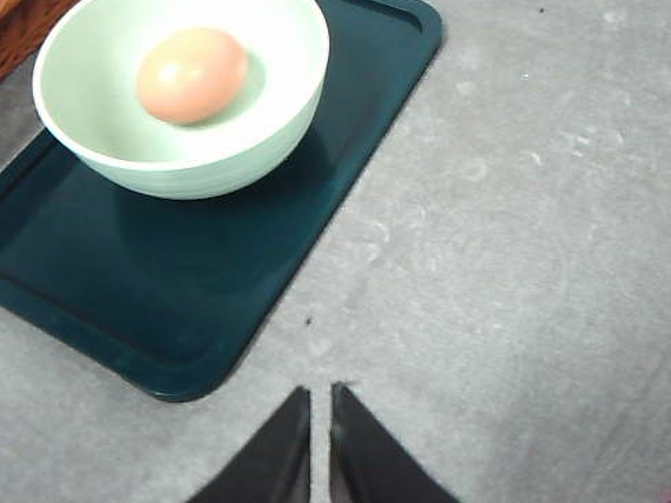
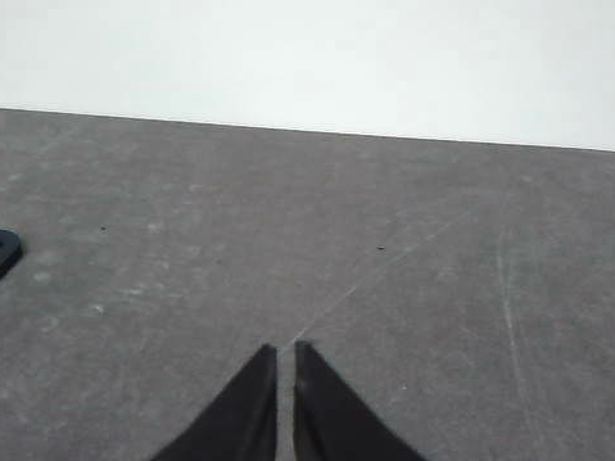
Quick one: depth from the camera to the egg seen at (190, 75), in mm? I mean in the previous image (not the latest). About 300 millimeters.
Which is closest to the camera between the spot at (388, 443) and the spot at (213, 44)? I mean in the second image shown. The spot at (388, 443).
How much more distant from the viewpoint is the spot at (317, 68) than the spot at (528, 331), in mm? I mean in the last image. About 303 millimeters.
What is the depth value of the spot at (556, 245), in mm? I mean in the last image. About 503 millimeters.
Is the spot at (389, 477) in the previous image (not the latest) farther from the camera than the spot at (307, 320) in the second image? Nope.
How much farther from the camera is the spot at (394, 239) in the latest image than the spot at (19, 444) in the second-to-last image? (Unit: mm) 235 millimeters.
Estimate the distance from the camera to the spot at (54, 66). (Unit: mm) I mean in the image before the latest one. About 277 millimeters.
